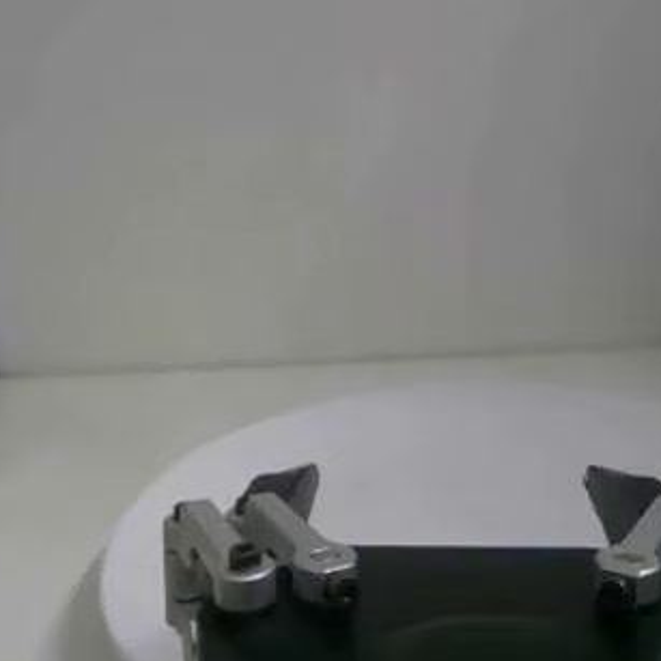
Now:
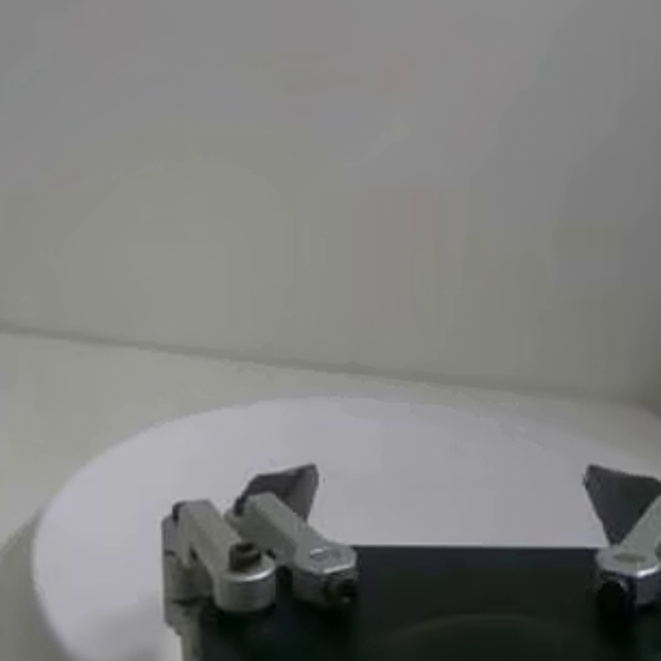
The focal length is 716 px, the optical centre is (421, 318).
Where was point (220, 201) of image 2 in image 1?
[233, 218]
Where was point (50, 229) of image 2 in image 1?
[80, 273]
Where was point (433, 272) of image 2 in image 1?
[450, 250]
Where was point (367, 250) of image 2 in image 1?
[382, 241]
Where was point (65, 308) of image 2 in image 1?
[108, 345]
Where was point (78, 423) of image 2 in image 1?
[134, 455]
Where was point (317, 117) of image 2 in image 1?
[311, 120]
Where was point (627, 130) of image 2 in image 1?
[620, 75]
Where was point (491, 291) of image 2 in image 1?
[511, 259]
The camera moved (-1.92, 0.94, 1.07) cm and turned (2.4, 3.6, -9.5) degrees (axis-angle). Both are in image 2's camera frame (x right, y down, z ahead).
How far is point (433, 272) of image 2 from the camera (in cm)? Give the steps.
Match in image 1: (450, 250)
Lens distortion: small
With the camera's turn undone = (450, 250) rotated by (-2.4, -3.6, 9.5) degrees = (413, 282)
Disparity in x = 413 − 433 = -20 px
Pixels from centre = 413 − 421 = -8 px
Depth = (focal length × move right − pixels from centre × move ahead) ÷ disparity = (716 × (-1.92) − (-8) × 1.07) ÷ (-20) = (-1374.72 − (-8.56)) ÷ (-20) = -1366.16 ÷ (-20) = 68.3 cm
